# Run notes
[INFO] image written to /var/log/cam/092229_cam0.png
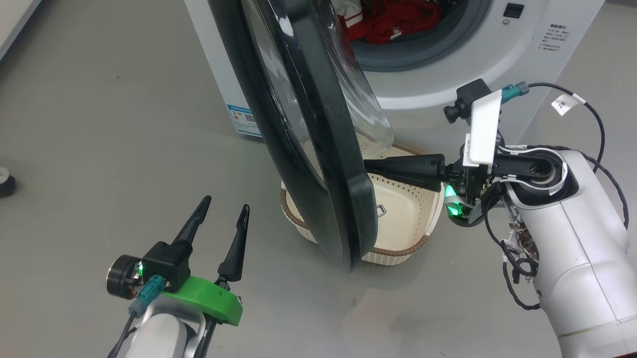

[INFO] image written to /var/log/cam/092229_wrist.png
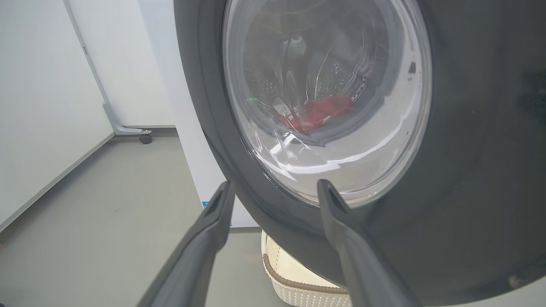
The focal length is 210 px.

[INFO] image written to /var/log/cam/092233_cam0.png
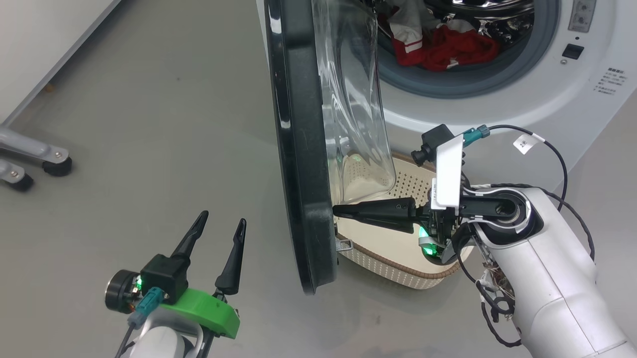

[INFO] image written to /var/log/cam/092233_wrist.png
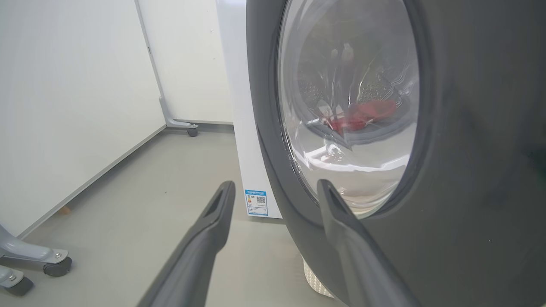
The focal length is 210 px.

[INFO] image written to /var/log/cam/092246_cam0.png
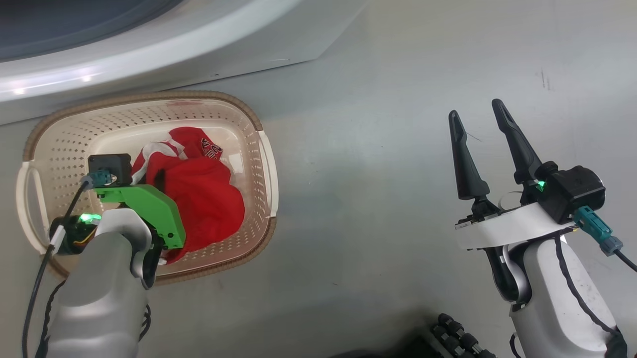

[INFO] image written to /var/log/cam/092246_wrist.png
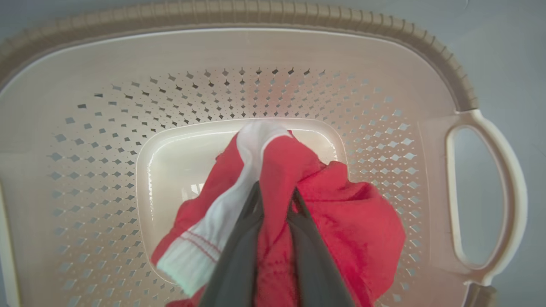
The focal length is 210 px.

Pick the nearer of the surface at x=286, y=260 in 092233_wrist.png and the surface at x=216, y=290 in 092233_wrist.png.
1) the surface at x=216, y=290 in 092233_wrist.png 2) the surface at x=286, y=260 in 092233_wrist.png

1

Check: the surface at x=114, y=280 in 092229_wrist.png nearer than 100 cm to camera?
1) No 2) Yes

2

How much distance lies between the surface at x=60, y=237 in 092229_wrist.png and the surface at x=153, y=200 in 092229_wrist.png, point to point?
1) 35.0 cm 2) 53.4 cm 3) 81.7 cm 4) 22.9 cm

4

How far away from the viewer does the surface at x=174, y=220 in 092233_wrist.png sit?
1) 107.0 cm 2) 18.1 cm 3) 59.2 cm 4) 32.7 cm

3

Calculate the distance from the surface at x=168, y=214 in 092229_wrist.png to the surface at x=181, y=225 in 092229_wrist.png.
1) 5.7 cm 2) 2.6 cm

1

